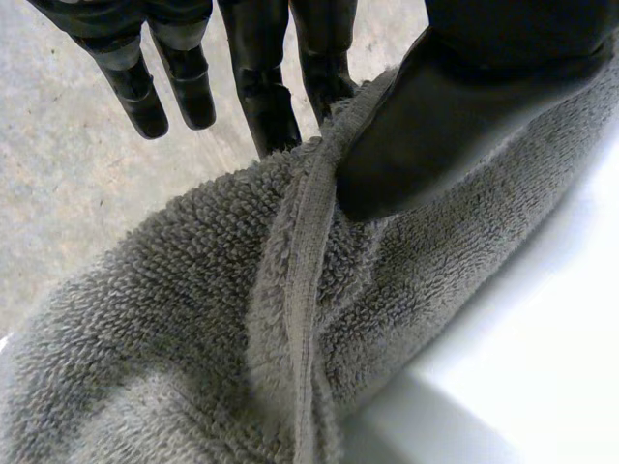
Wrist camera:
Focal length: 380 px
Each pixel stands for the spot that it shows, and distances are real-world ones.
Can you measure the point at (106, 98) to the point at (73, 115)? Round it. 6 centimeters
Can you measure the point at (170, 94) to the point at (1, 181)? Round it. 28 centimeters
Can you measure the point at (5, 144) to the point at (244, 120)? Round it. 37 centimeters
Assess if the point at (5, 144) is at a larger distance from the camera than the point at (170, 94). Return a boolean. false
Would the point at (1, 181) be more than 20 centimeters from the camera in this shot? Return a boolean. true
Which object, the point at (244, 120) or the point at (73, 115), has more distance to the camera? the point at (244, 120)
